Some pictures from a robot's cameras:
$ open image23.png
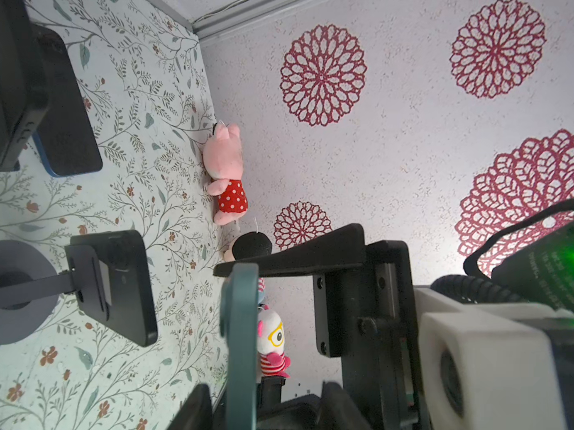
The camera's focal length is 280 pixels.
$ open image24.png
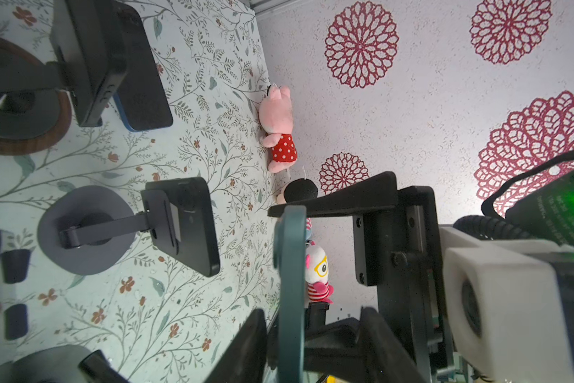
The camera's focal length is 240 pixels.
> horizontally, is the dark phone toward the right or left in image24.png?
Left.
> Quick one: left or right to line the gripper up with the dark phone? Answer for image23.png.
Left.
